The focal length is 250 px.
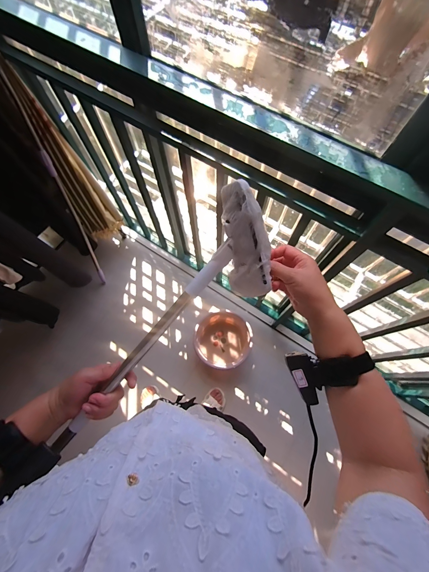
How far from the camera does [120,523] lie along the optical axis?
0.620ft

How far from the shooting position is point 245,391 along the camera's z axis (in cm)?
128.2

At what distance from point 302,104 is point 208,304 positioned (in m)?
1.003

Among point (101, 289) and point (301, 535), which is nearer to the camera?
point (301, 535)

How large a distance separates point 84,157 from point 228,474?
1350 millimetres

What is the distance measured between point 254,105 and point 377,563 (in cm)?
63.1

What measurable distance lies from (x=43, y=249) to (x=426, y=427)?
6.868 ft

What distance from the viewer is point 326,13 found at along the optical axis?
1.286 feet

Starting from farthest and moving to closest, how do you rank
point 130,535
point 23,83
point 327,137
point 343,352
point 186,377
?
point 186,377, point 23,83, point 327,137, point 343,352, point 130,535

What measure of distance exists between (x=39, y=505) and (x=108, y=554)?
7.2 centimetres

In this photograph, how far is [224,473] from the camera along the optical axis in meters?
0.220

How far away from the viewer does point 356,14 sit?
2.238 ft

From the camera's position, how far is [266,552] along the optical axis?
18.4 centimetres

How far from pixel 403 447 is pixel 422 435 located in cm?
124.9

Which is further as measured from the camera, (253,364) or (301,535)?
(253,364)

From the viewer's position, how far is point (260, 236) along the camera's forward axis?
0.336 metres

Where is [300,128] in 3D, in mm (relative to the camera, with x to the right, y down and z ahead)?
(164, -299, 468)

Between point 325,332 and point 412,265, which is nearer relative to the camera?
point 325,332

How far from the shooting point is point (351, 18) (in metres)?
0.688

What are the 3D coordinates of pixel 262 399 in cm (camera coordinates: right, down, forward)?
(24.7, 57.9, 125.9)

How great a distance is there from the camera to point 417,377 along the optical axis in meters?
1.068

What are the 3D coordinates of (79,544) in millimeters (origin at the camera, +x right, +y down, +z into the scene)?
(-95, 181, 174)

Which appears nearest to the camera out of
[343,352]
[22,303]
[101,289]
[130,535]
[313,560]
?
[313,560]
